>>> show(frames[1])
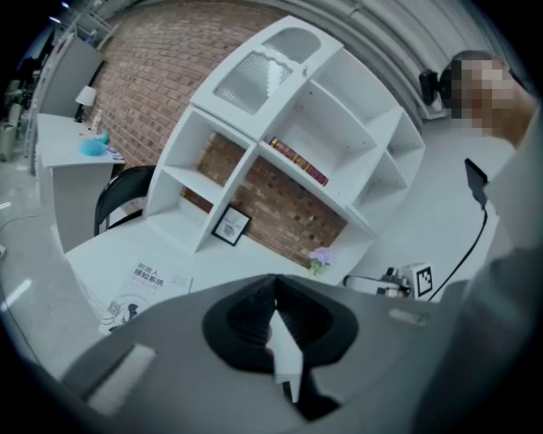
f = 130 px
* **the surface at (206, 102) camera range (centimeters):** 32
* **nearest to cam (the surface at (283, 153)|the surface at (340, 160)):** surface at (283, 153)
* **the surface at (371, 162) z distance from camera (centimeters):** 43
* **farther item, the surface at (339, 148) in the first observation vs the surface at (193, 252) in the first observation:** surface at (339, 148) in the first observation
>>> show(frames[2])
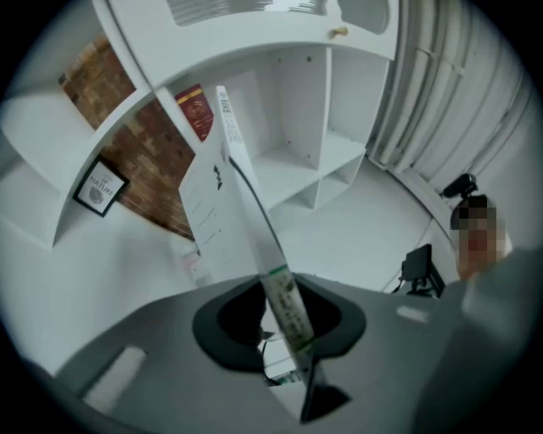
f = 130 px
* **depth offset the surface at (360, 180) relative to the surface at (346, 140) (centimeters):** 58
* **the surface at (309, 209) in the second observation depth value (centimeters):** 72
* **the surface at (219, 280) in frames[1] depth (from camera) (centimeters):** 45
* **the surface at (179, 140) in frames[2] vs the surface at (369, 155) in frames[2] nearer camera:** surface at (179, 140) in frames[2]
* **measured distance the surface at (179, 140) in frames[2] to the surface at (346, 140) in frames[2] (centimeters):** 74
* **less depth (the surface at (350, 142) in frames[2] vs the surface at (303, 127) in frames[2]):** surface at (303, 127) in frames[2]
